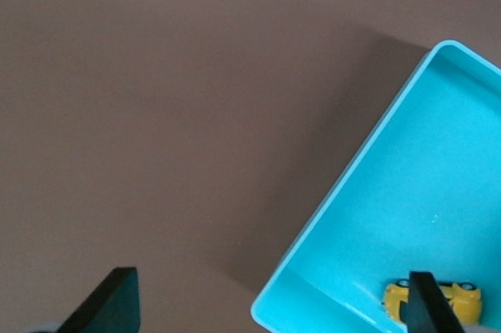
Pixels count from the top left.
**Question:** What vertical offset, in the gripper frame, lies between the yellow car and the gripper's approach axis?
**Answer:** Move 171 millimeters down.

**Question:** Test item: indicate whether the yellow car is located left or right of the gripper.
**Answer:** That's right.

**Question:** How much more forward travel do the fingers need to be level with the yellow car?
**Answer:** The yellow car is 303 millimeters ahead.

